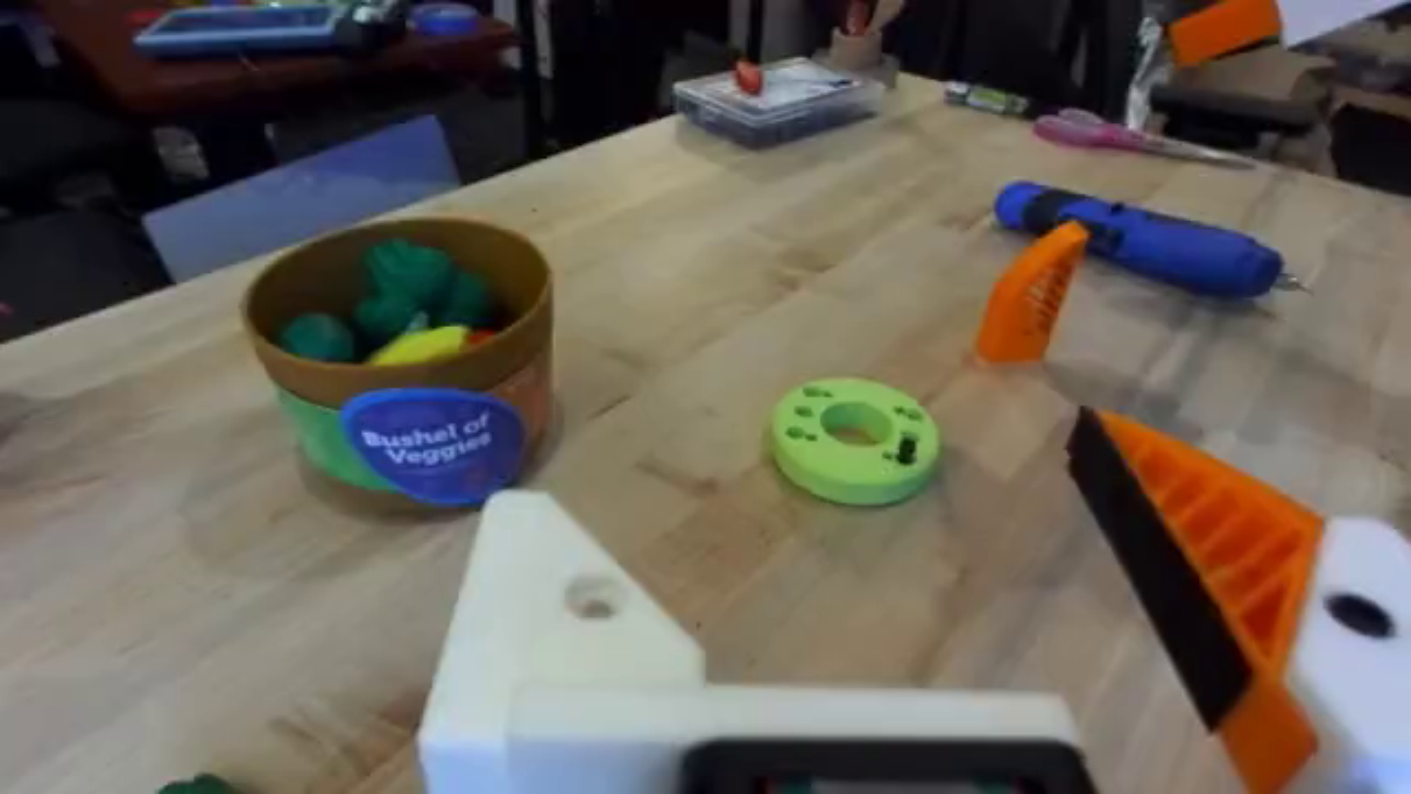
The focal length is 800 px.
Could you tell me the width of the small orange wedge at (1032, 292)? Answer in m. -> 0.042 meters
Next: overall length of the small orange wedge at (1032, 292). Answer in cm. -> 8.7 centimeters
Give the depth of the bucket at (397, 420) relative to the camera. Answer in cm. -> 33.4 centimeters
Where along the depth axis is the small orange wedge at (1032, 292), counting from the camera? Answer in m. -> 0.484 meters
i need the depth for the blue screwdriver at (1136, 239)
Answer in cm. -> 59.7 centimeters
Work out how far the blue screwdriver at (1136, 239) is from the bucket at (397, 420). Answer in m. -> 0.537 meters
